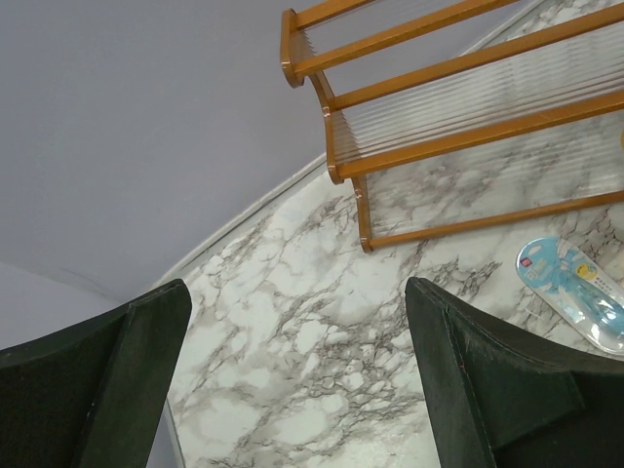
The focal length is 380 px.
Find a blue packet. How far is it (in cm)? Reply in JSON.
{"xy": [575, 293], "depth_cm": 45.9}
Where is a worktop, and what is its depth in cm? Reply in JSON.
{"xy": [293, 323], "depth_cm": 60.4}
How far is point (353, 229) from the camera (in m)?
0.636
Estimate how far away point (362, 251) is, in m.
0.613
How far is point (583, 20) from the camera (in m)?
0.446
